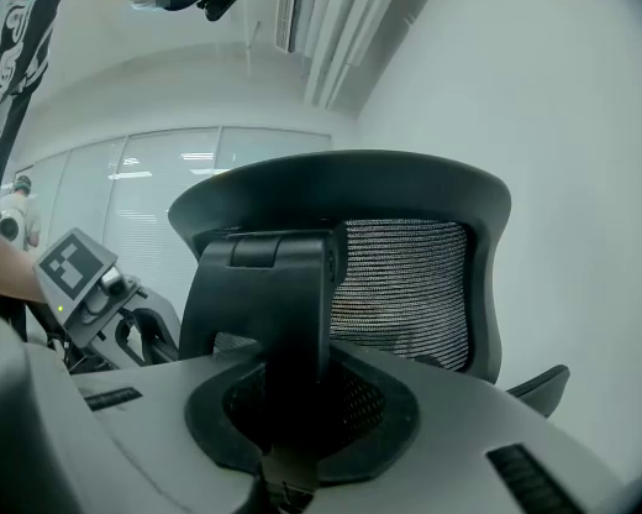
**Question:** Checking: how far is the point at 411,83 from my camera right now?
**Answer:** About 2.8 feet

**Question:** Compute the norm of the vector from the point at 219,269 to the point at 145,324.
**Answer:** About 0.6 feet

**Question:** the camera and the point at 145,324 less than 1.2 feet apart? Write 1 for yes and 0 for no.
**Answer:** 1

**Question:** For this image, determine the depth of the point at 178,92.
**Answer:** About 4.1 feet

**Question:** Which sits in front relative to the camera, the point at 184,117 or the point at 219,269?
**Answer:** The point at 219,269

